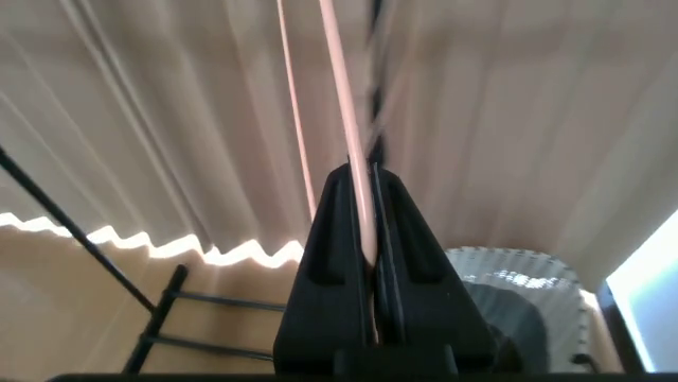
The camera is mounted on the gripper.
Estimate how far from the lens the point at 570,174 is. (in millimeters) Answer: 914 millimeters or so.
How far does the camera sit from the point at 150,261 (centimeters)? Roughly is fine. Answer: About 127 centimeters.
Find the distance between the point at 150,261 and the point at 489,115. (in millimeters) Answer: About 1226 millimeters.
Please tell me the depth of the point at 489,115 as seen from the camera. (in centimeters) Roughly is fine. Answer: 79 centimeters.
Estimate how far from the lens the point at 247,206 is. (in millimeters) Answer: Maybe 1085 millimeters.
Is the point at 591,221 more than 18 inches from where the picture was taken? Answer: yes
